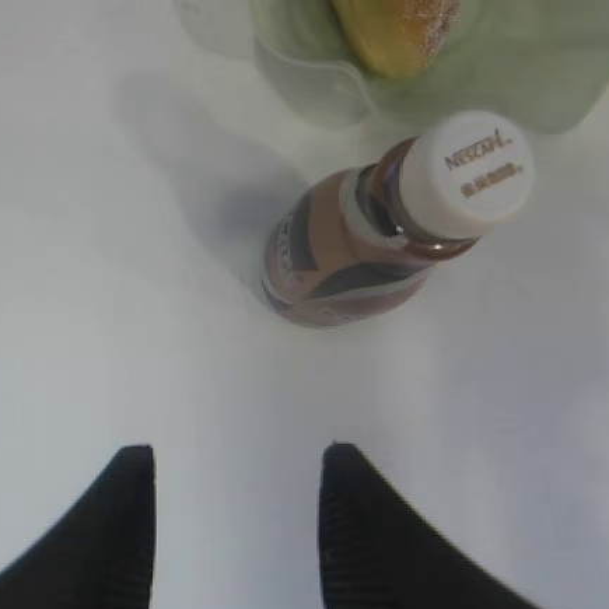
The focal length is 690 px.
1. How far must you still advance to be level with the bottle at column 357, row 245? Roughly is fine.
about 0.12 m
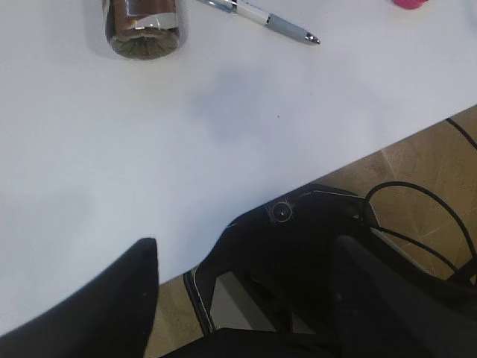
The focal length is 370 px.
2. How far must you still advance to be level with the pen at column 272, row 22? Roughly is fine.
about 0.27 m
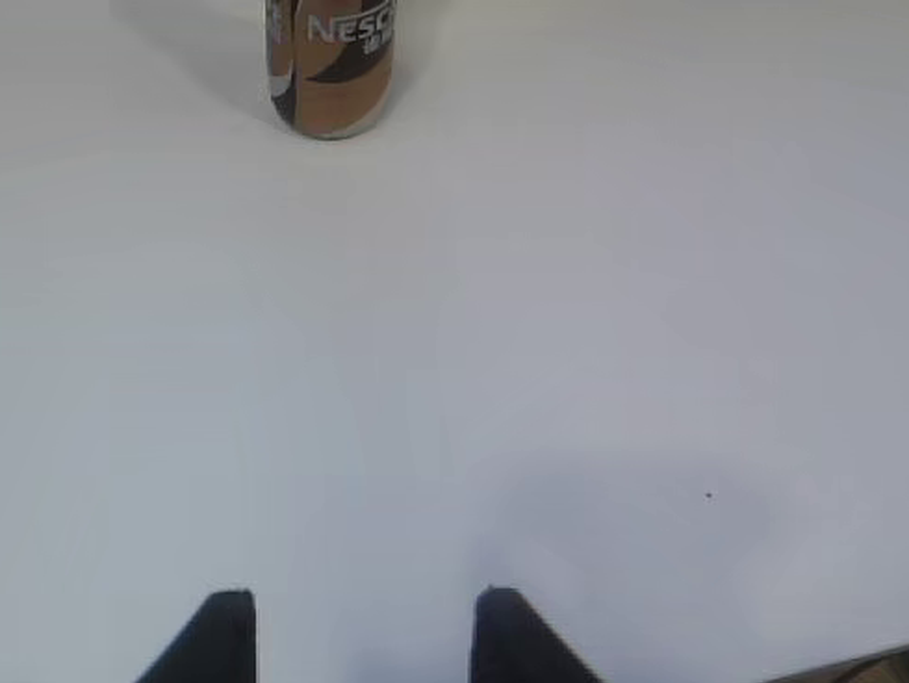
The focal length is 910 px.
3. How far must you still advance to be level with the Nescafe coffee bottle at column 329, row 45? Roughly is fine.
about 0.33 m
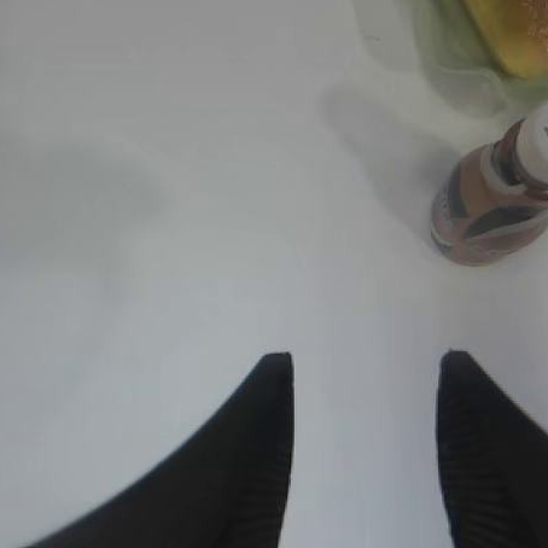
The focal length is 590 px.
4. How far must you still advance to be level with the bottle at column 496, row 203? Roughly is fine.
about 0.16 m
